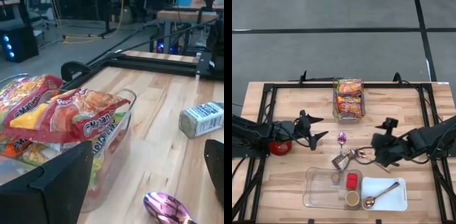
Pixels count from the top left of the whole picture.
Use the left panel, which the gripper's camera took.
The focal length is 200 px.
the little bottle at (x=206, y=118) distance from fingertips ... 288 mm.
